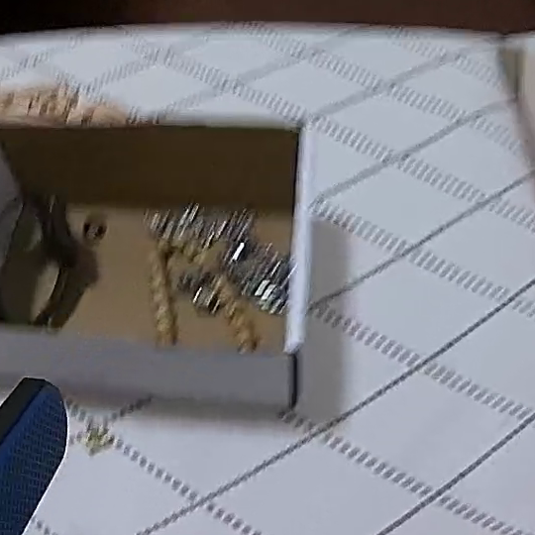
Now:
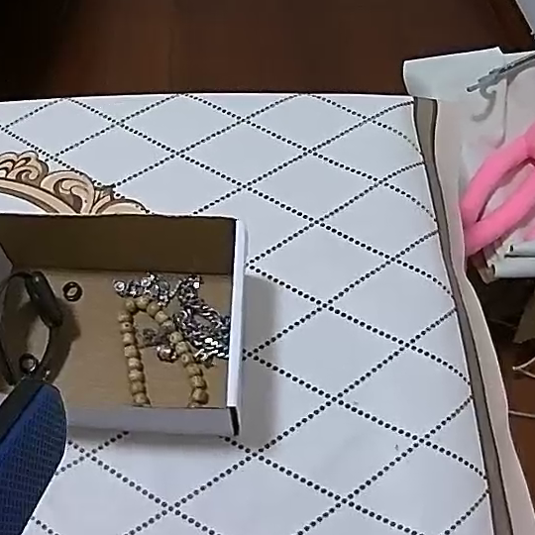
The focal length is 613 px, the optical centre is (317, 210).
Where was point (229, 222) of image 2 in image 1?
[291, 136]
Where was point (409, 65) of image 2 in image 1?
hidden
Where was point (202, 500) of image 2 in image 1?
[246, 493]
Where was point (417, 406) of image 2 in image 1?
[523, 377]
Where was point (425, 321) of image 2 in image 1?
[525, 276]
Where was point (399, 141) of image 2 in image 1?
[484, 81]
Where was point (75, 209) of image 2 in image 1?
hidden
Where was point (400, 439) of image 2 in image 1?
[503, 418]
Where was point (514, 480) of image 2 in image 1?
out of view
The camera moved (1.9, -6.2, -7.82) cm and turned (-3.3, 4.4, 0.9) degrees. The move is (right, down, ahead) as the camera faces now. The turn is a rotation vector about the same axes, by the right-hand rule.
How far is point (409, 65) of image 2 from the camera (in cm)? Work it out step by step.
Match in image 1: hidden, so can't triangulate
Depth by eye ≈ 91.0 cm
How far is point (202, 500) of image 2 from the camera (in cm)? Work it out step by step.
Match in image 1: (246, 493)
Lens distortion: too large to triangulate
Depth by eye ≈ 33.6 cm
